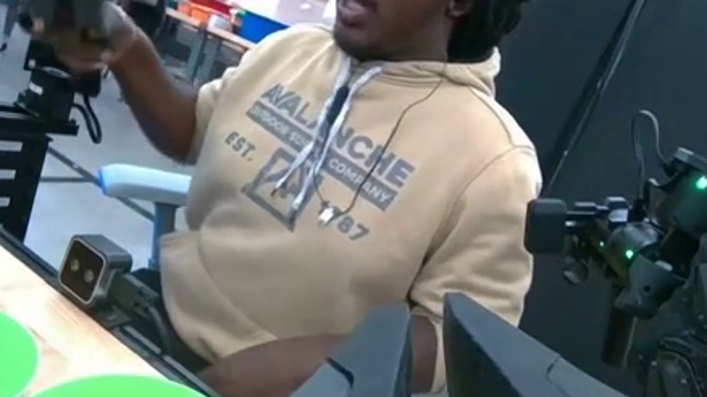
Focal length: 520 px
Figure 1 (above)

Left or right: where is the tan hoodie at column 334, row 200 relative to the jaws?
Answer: left
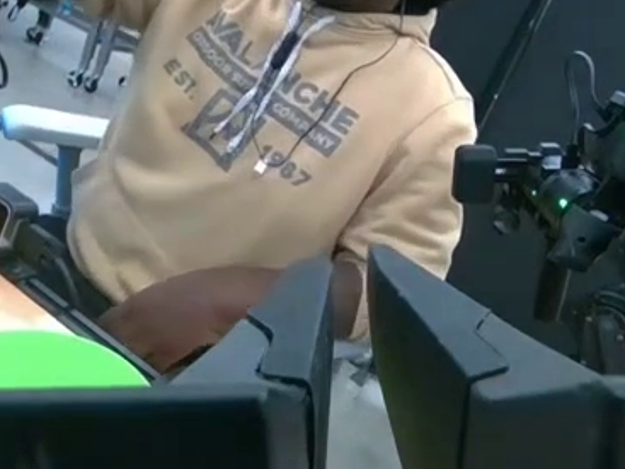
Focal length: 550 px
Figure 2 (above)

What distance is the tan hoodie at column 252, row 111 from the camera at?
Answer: approx. 20.4in
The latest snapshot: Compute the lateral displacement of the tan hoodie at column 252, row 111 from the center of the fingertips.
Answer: left 1.9in
